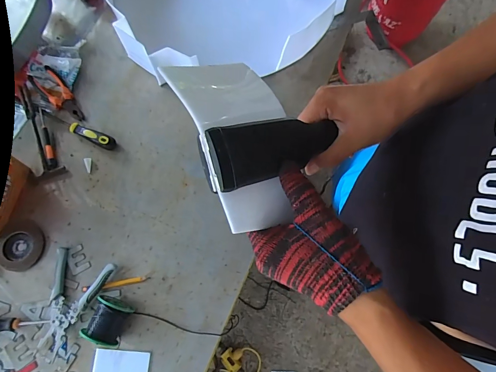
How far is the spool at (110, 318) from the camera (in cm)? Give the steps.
Edge pixels: (118, 299), (96, 344)
Actual size parallel to the image plane ≈ 9.3 cm
Size in pixels = √((118 - 96)² + (344 - 299)²) = 50 px
Focal length ≈ 330 px
Distance = focal length · actual size / size in pixels = 330 · 9.3 / 50 = 61.4 cm
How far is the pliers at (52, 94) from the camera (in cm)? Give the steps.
Edge pixels: (28, 74), (84, 119)
Actual size parallel to the image plane ≈ 16.6 cm
Size in pixels = √((84 - 28)² + (119 - 74)²) = 72 px
Distance = focal length · actual size / size in pixels = 330 · 16.6 / 72 = 76.1 cm
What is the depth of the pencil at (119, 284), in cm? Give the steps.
Edge pixels: (81, 290), (149, 277)
Actual size parallel to the image plane ≈ 13.6 cm
Size in pixels = √((149 - 81)² + (290 - 277)²) = 69 px
Distance = focal length · actual size / size in pixels = 330 · 13.6 / 69 = 65.0 cm
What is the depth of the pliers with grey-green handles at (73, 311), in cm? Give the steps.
Edge pixels: (68, 253), (37, 346)
Actual size parallel to the image plane ≈ 18.7 cm
Size in pixels = √((68 - 37)² + (346 - 253)²) = 98 px
Distance = focal length · actual size / size in pixels = 330 · 18.7 / 98 = 63.0 cm
